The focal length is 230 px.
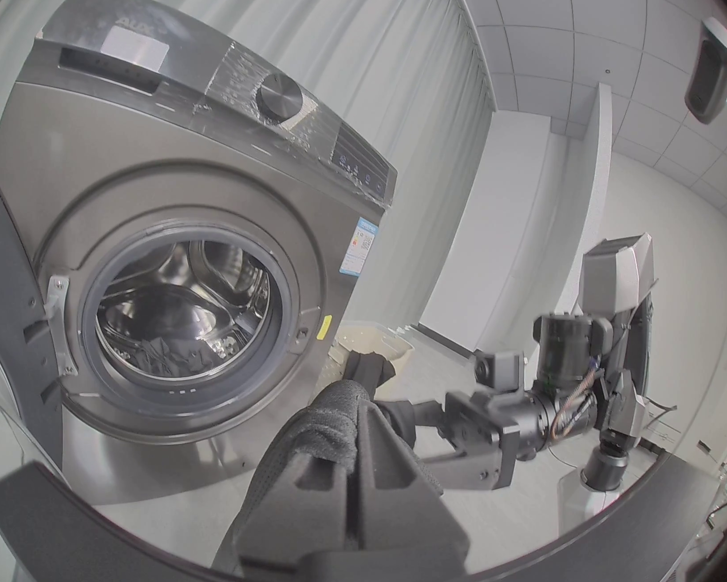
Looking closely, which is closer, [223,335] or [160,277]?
[160,277]

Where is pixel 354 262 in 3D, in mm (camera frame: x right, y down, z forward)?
(-19, -58, 466)

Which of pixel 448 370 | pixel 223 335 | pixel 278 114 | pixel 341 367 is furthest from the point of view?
pixel 448 370

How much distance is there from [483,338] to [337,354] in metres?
2.248

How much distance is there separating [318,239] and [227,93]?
24.8cm

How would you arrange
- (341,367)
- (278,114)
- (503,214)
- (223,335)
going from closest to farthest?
(278,114) < (223,335) < (341,367) < (503,214)

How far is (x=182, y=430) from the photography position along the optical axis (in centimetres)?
30.9

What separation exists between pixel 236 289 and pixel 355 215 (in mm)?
435

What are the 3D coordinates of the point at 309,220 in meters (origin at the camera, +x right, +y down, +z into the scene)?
(-0.084, -0.109, 0.341)

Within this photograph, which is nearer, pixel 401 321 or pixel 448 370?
pixel 448 370

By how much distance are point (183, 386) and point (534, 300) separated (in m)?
2.879

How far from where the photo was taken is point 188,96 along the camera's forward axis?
0.146 metres

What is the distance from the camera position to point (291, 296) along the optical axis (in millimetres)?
382

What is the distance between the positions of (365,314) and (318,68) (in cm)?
151.1

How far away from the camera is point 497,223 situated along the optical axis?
2302mm

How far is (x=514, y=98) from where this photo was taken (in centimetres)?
192.1

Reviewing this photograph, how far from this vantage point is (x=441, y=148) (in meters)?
1.583

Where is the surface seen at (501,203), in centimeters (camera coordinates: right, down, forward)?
(156.9, -95.8, 227.8)

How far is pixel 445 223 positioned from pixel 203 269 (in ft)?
7.086

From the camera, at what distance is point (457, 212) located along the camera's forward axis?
2325 millimetres

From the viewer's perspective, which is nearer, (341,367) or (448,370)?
(341,367)

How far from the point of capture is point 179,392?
1.072ft

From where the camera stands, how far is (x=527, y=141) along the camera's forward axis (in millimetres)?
2092
